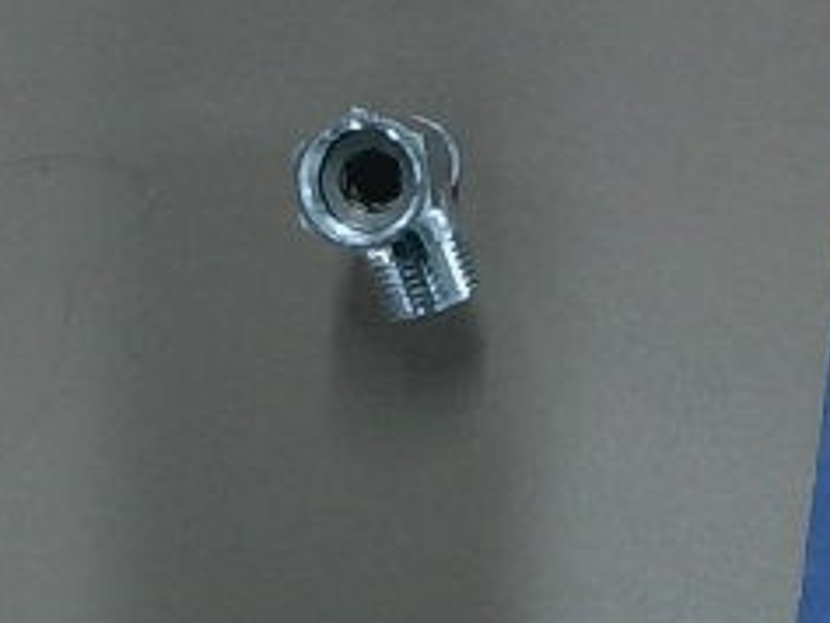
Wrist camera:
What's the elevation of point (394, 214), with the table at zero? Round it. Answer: 6 centimeters
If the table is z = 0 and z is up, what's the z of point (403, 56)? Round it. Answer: 0 centimeters
